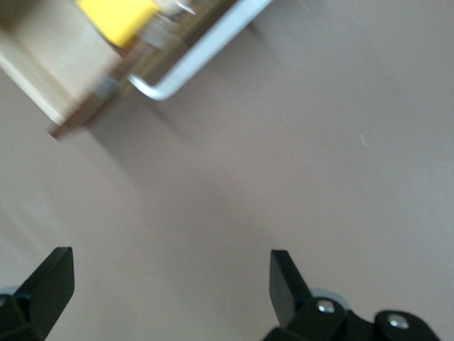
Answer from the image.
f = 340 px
- A person stands in front of the camera, facing it. Which of their hands, right or left, is farther from the yellow block located at [113, 0]?
- left
- In the camera image, with column numbers increasing rightward, does the yellow block located at [113, 0] have a larger or smaller column number than the gripper?
- smaller
